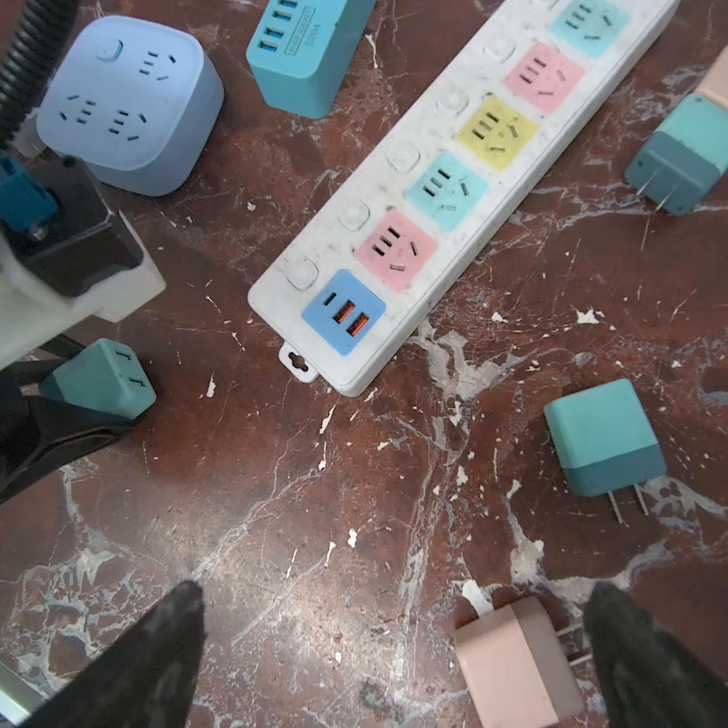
Input: Does the pink plug at pixel (513, 662) appear somewhere other than left of the photo's centre? Format: JSON
Output: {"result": "yes"}
Input: If the gripper pulled the white power strip at pixel (458, 208) sideways toward itself, which way would the white power strip at pixel (458, 208) slide, right or left, from the camera's view? Format: JSON
Output: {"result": "left"}
